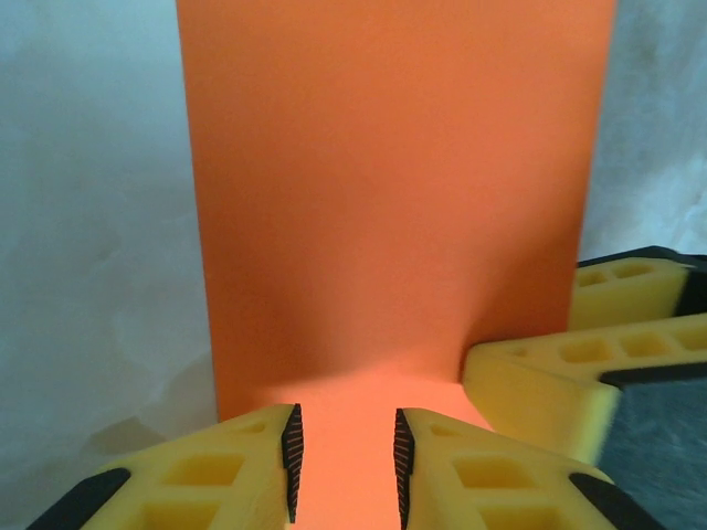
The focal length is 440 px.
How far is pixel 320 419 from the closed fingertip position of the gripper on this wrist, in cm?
1.8

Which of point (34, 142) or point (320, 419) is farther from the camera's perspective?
point (320, 419)

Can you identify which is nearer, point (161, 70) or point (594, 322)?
point (161, 70)

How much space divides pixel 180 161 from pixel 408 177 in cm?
5.2

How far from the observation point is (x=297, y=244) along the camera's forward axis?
3.82 inches

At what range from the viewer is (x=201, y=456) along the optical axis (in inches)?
2.80

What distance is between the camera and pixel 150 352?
0.085m

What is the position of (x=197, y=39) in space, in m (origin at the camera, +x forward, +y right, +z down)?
(0.078, -0.027, -0.042)

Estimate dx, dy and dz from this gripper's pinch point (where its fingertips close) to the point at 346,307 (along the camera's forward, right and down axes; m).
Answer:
(0.012, -0.001, -0.025)

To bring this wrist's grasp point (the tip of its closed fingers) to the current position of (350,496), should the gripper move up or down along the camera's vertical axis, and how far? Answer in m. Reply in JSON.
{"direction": "down", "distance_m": 0.029}

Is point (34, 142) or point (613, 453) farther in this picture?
point (613, 453)

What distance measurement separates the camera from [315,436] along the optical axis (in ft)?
0.361

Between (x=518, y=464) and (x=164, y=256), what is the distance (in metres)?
0.072

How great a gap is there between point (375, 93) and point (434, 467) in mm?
77

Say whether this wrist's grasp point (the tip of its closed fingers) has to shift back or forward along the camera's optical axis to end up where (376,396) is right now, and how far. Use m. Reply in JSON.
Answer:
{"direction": "forward", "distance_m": 0.023}

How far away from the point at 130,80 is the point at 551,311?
12.5 centimetres

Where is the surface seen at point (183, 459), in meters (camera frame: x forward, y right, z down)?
(0.070, -0.026, 0.031)

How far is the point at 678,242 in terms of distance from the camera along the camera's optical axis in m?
0.251

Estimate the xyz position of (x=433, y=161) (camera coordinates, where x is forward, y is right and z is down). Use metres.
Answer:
(0.108, 0.022, -0.027)

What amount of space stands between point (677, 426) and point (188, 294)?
10.0 cm

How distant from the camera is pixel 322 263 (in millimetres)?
101

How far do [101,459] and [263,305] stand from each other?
4.3cm

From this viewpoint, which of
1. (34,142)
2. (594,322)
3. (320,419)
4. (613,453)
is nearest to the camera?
(34,142)

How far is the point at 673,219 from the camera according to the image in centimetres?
23.9

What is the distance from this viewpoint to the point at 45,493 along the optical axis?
0.259 ft

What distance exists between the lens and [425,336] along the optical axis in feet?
0.390

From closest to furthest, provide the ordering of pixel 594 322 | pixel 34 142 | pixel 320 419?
pixel 34 142 < pixel 320 419 < pixel 594 322
